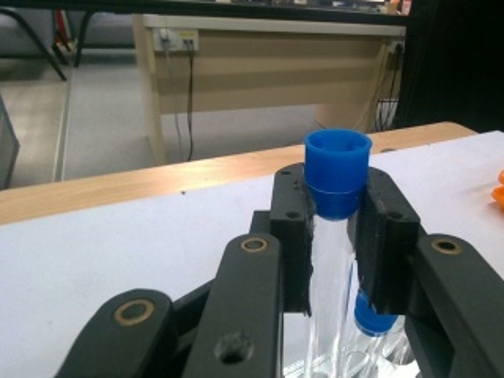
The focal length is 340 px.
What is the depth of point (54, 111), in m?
2.292
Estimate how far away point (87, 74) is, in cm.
308.3
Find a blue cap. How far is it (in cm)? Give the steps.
Pixel: (333, 196)
Endpoints: (337, 129), (337, 218)
Span in pixels = 218 − 129 = 89 px
Physical span ≈ 2.6 cm
Distance from the camera = focal length × physical span ÷ span in pixels = 340 × 2.6 ÷ 89 = 9.9 cm
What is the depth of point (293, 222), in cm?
7.9
